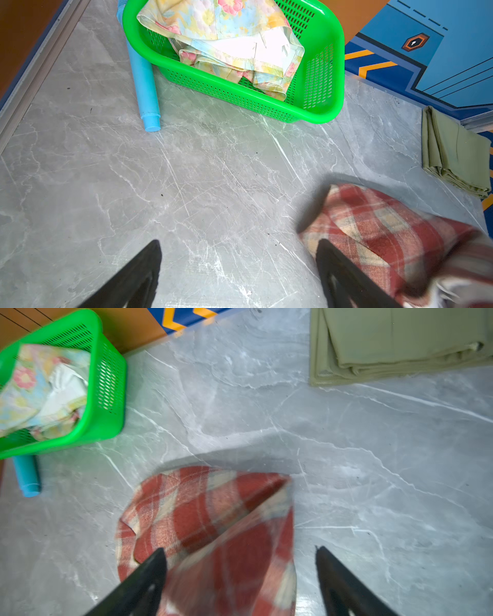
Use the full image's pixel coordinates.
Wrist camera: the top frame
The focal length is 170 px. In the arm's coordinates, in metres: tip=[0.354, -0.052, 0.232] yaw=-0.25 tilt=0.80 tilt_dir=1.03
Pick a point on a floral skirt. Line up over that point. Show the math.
Floral skirt: pixel (227, 35)
Spot straight below the gripper: (202, 220)
Offset right in the image ~ 0.023 m
Offset up in the image ~ 0.315 m
Image right, in the arm's axes = (cos(yaw), sin(yaw)) = (cos(-0.25), sin(-0.25)) = (0.969, -0.247)
Image up, in the arm's axes = (-sin(yaw), cos(yaw)) = (0.247, 0.969)
Move = offset right * image right + offset up * image up = 0.023 * (0.969, -0.247) + 0.315 * (0.247, 0.969) = (0.100, 0.300) m
New position = tip + move = (0.354, -0.052) + (0.100, 0.300) = (0.454, 0.248) m
Length of the move = sqrt(0.100**2 + 0.300**2) = 0.316 m
Lined up before the move (within 0.02 m)? 0.316 >= 0.02, so no
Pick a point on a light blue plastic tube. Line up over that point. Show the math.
Light blue plastic tube: pixel (145, 79)
Spot straight below the gripper: (202, 220)
Offset right in the image ~ -0.110 m
Offset up in the image ~ 0.214 m
Image right, in the arm's axes = (cos(yaw), sin(yaw)) = (cos(-0.25), sin(-0.25)) = (0.969, -0.247)
Image up, in the arm's axes = (-sin(yaw), cos(yaw)) = (0.247, 0.969)
Move = offset right * image right + offset up * image up = -0.110 * (0.969, -0.247) + 0.214 * (0.247, 0.969) = (-0.054, 0.235) m
New position = tip + move = (0.354, -0.052) + (-0.054, 0.235) = (0.300, 0.183) m
Length of the move = sqrt((-0.054)**2 + 0.235**2) = 0.241 m
Lined up before the move (within 0.02 m)? 0.241 >= 0.02, so no
